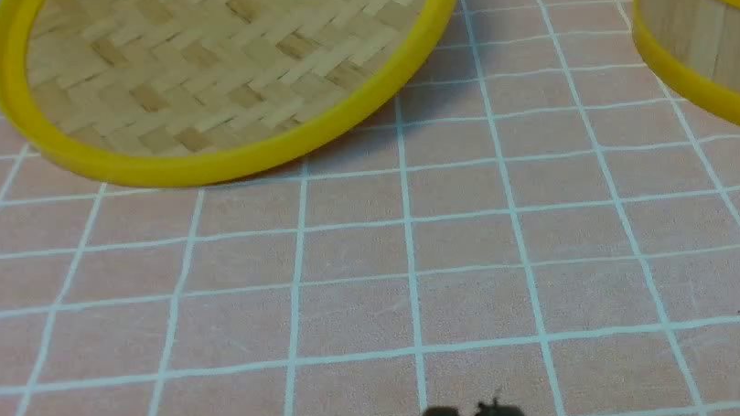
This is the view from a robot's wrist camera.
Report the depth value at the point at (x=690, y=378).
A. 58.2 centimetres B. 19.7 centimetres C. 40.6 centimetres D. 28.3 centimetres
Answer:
D. 28.3 centimetres
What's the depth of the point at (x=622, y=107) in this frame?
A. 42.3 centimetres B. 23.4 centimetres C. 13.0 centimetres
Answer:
A. 42.3 centimetres
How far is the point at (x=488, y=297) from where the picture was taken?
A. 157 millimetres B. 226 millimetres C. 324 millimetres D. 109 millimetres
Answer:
C. 324 millimetres
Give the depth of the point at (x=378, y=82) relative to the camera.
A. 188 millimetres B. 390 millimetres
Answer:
B. 390 millimetres
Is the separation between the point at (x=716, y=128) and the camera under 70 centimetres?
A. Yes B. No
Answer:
A. Yes
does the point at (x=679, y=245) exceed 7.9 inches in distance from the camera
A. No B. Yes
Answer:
B. Yes
